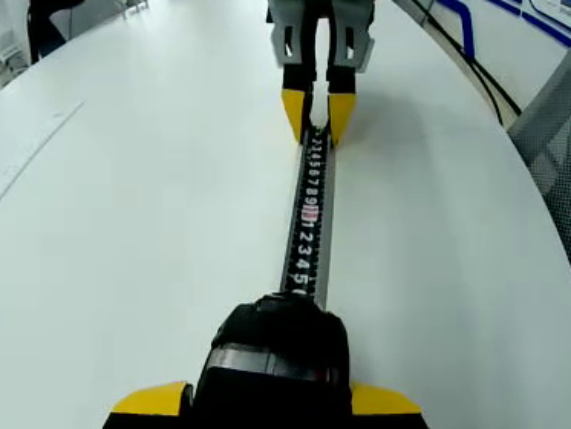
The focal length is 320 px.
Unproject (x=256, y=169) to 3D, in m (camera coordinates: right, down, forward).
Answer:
(-0.024, -0.037, 0.265)

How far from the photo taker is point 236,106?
1.129ft

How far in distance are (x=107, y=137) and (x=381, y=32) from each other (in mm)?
521

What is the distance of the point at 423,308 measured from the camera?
0.173 meters

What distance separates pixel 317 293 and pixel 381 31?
584mm

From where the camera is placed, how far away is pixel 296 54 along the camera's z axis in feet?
0.812

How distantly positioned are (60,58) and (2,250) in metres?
0.857

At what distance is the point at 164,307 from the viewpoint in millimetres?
183

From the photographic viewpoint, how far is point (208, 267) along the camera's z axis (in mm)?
201

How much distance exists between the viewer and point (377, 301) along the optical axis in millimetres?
179

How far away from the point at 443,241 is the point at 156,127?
0.301 metres

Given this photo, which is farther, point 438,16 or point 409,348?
point 438,16

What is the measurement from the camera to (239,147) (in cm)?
28.8

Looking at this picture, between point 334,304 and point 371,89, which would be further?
point 371,89

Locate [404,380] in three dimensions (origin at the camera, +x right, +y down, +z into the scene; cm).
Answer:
(6.3, 8.5, 14.5)

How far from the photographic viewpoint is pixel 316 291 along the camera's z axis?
18.1cm

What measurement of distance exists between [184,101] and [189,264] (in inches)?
9.60

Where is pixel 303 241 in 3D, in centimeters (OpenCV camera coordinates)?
(1.2, 1.7, 20.7)

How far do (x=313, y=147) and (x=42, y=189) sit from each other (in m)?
0.287

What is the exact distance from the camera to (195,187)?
0.255m

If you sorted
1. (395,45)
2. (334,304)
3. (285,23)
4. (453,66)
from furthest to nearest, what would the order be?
(395,45) → (453,66) → (285,23) → (334,304)

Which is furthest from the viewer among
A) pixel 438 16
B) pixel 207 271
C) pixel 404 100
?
pixel 438 16
